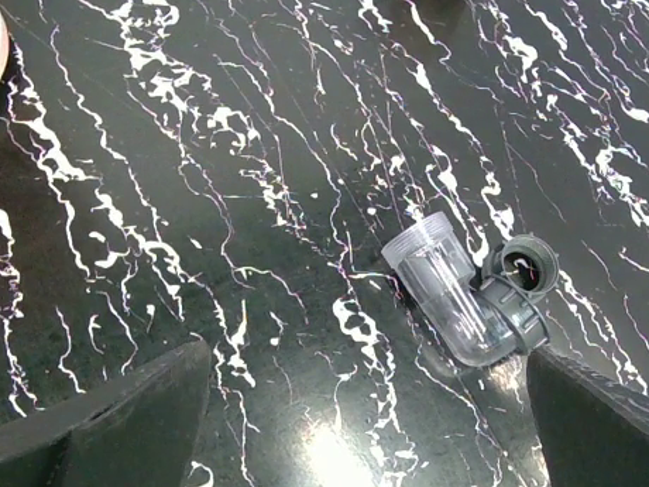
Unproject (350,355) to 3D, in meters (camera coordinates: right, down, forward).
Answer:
(0.020, 0.084, 0.408)

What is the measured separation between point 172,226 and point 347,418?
193 mm

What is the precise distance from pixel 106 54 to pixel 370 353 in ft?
1.068

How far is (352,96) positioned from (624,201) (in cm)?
27.9

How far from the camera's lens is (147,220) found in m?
0.425

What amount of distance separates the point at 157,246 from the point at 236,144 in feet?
0.352

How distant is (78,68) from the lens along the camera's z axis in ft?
1.535

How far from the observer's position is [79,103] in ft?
1.494

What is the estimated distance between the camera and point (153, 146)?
17.76 inches

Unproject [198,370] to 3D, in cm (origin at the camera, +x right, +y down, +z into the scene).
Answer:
(-3.2, 3.3, 14.3)

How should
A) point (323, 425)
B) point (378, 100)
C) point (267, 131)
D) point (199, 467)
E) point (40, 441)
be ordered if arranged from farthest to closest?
1. point (378, 100)
2. point (267, 131)
3. point (323, 425)
4. point (199, 467)
5. point (40, 441)

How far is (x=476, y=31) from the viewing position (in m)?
0.561

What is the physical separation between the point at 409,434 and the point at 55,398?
0.241 meters

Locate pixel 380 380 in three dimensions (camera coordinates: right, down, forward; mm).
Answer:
(42, 102, 404)

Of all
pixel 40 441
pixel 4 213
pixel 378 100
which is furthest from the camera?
pixel 378 100

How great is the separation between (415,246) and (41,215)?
271mm

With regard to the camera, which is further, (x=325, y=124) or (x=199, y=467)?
(x=325, y=124)

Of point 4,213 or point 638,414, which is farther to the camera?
point 4,213

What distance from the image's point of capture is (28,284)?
39.4 cm

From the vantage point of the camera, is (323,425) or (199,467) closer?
(199,467)

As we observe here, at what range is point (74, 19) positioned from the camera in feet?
1.594

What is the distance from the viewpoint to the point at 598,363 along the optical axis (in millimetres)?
438

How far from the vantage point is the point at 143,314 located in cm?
39.7
